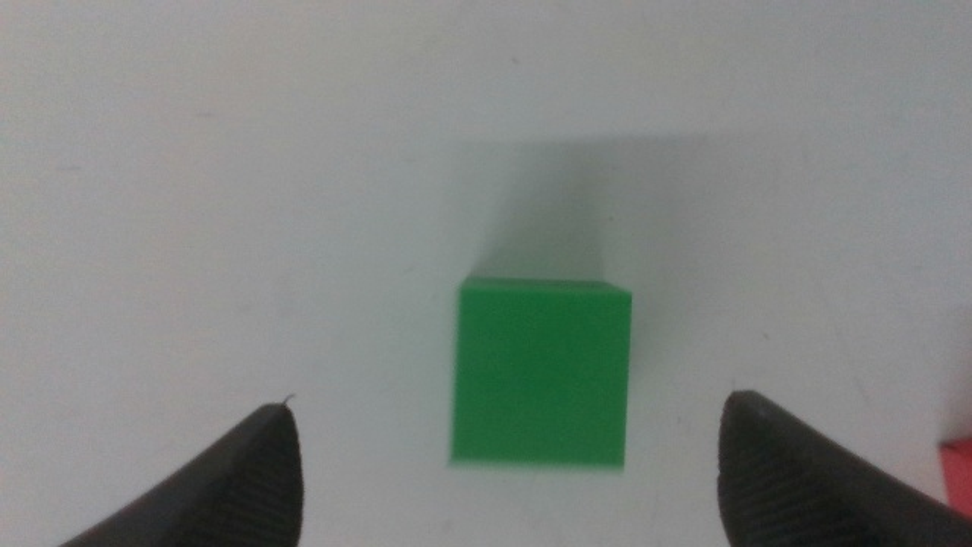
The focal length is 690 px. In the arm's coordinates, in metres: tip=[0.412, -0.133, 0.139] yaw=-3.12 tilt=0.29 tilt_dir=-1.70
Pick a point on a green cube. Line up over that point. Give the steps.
Green cube: pixel (544, 328)
Spot straight below the gripper: (489, 361)
Offset right in the image ~ 0.016 m
Offset up in the image ~ 0.009 m
Image right, in the arm's axes = (cos(yaw), sin(yaw)) = (cos(-3.12), sin(-3.12)) = (-1.000, -0.022)
Image up, in the arm's axes = (-sin(yaw), cos(yaw)) = (0.022, -1.000)
Move = offset right * image right + offset up * image up = 0.016 * (-1.000, -0.022) + 0.009 * (0.022, -1.000) = (-0.016, -0.009) m
New position = tip + move = (0.412, -0.133) + (-0.016, -0.009) = (0.396, -0.142) m
Length of the move = sqrt((-0.016)**2 + (-0.009)**2) = 0.018 m
Lined up before the move (within 0.02 m)? 0.018 < 0.02, so yes
